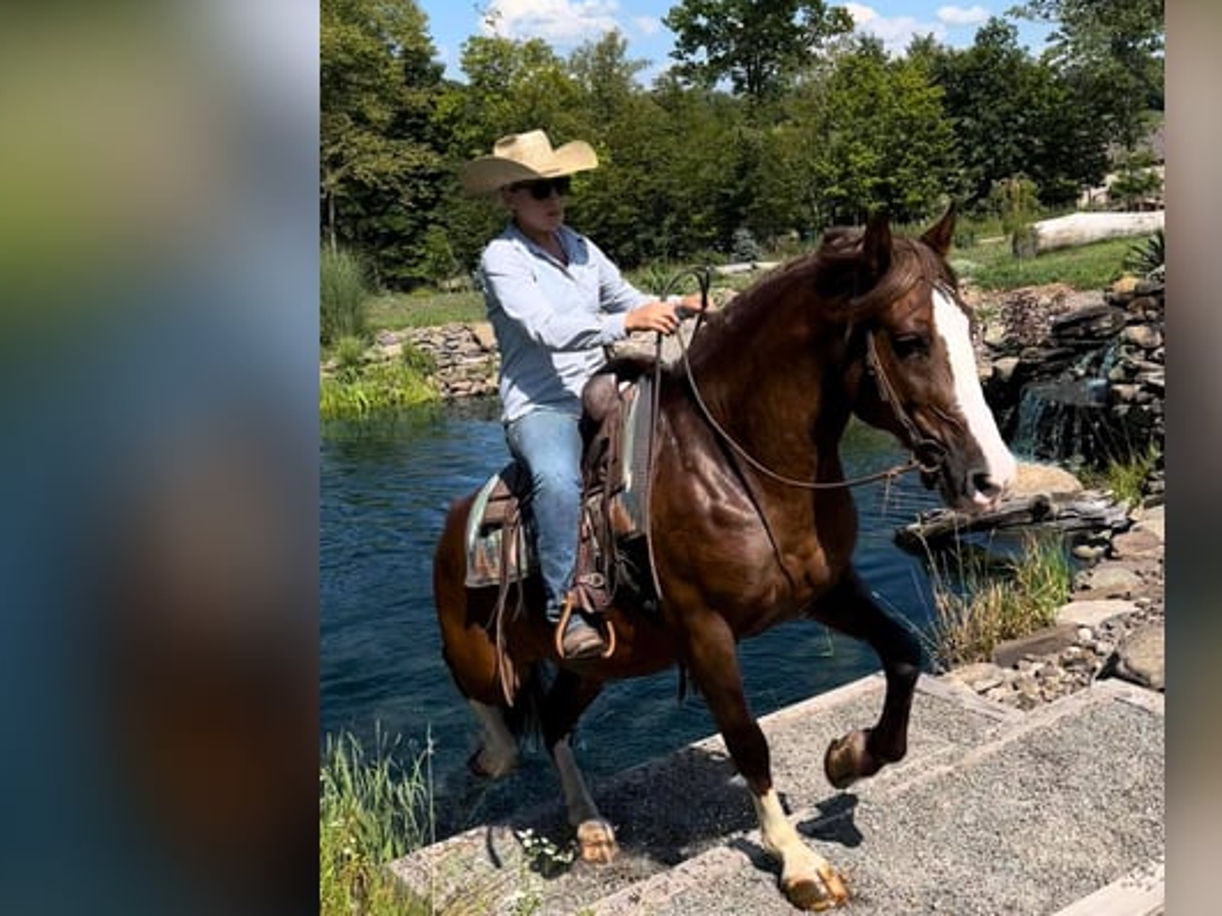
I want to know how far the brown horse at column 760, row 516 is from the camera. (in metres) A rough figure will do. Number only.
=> 4.93
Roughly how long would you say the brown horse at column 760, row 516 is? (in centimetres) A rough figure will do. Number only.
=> 209
